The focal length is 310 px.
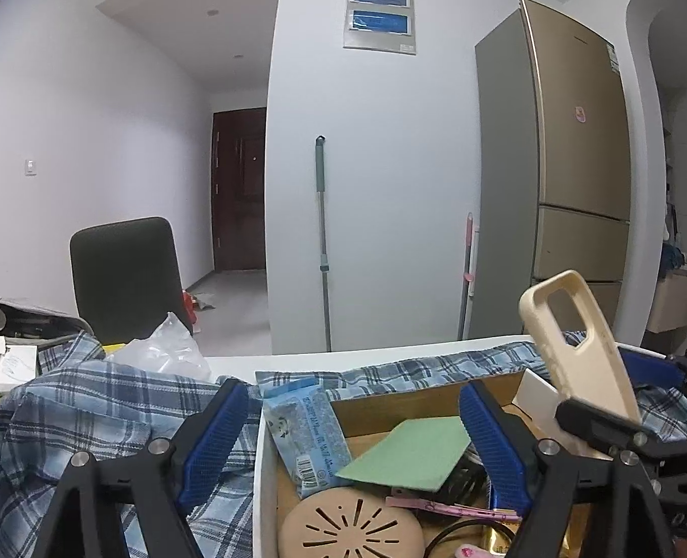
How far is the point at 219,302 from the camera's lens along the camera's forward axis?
113.17 inches

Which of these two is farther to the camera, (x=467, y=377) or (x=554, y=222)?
(x=554, y=222)

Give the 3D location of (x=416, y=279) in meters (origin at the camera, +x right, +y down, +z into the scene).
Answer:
(0.322, 0.002, 1.352)

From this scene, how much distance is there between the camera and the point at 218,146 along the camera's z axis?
11.622 feet

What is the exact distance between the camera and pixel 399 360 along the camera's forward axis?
36.8 cm

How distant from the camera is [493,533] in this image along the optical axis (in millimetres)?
109

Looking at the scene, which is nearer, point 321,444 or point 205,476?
point 205,476

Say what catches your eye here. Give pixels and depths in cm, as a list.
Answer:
- blue pack (312, 437): 17.3 cm
- box (266, 463): 16.5 cm

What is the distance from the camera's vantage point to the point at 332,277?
1.33 metres

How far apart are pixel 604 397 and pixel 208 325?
2.55 m

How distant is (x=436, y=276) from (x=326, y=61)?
1.08 meters

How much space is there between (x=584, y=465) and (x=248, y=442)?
0.720 feet

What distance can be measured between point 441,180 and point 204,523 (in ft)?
4.48

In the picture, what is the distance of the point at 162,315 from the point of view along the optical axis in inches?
33.35

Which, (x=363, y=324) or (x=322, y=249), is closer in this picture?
(x=322, y=249)

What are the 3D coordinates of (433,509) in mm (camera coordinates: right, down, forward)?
(49, 126, 132)

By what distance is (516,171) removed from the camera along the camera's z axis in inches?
37.30

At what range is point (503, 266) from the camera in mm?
1093
